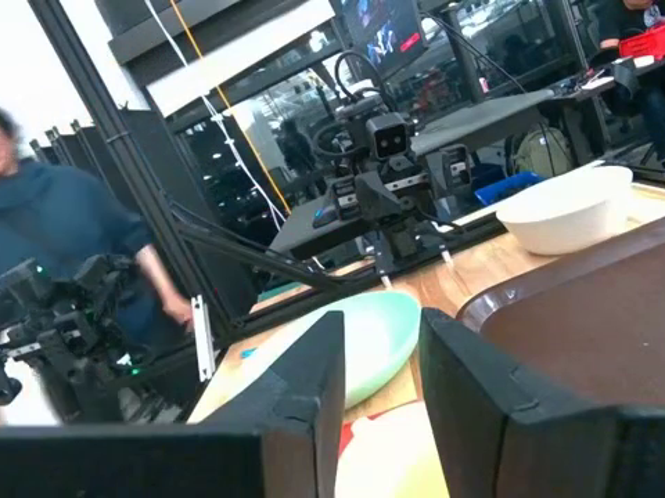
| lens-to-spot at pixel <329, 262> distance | 114.7 cm |
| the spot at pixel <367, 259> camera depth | 93.3 cm |
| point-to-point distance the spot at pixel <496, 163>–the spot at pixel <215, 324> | 307.8 cm |
